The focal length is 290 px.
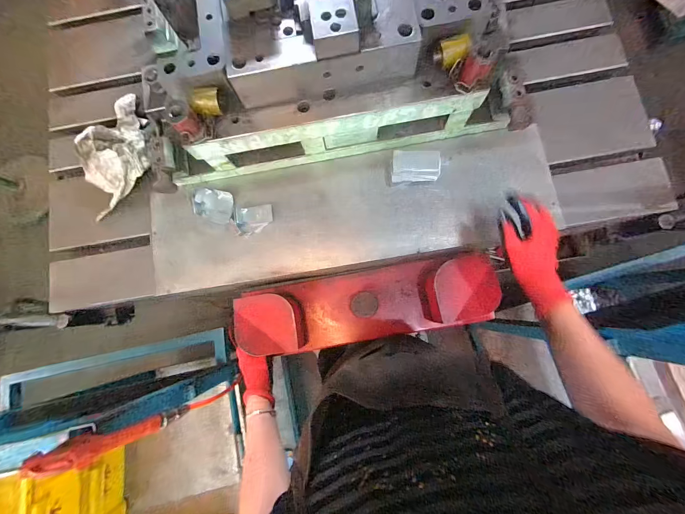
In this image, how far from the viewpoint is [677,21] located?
159.1cm

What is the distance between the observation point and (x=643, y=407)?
33.7 cm

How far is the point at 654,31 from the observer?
66.93 inches

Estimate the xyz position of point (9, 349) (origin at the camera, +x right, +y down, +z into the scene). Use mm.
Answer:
(-1382, 386, 1207)

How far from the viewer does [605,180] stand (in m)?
0.65

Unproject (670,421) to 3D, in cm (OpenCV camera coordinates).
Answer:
(73.8, 37.1, 65.5)

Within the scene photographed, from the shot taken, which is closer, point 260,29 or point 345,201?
point 260,29

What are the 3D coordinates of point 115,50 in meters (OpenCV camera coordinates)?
(-0.586, -0.532, 0.749)

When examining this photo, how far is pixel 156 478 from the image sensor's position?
0.76 m

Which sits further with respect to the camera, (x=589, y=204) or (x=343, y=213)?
(x=589, y=204)

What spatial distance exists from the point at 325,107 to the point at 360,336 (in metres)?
0.46

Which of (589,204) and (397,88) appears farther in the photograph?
(589,204)

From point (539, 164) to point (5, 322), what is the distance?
1.13 meters

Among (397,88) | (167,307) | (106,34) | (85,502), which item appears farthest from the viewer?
(167,307)

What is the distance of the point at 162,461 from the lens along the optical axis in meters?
0.77

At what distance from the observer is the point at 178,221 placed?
0.59m

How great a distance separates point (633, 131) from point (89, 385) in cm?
189.4

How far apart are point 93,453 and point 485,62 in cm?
73.8

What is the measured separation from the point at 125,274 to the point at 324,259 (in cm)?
49.1

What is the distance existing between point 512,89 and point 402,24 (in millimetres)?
241

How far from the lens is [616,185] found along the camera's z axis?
0.63 metres

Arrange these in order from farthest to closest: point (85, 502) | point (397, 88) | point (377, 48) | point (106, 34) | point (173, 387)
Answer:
point (106, 34)
point (85, 502)
point (173, 387)
point (397, 88)
point (377, 48)

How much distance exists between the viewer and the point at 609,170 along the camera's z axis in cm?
64.0
